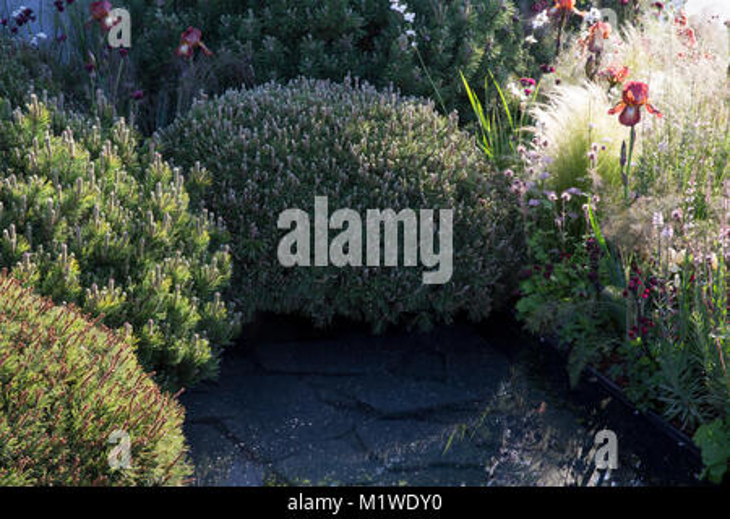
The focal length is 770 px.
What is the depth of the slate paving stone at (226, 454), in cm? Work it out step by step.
Edge pixels: (195, 472), (265, 473)
Real span ≈ 32.6 cm
Span in the image = √((265 − 195)² + (473 − 472)²) = 70 px
Depth = focal length × real span / span in the image = 770 × 32.6 / 70 = 358.6 cm
